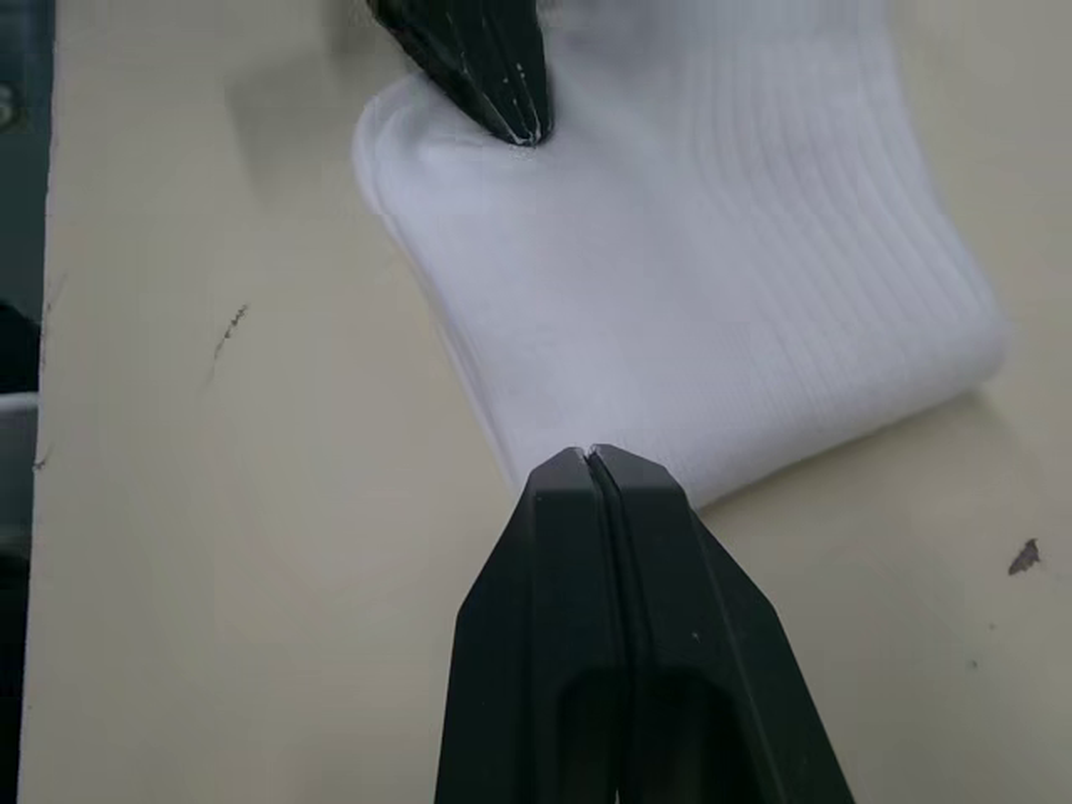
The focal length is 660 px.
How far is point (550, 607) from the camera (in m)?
0.062
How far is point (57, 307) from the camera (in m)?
0.147
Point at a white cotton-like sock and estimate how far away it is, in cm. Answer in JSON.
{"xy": [721, 283], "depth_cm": 12.0}
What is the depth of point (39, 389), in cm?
13.8
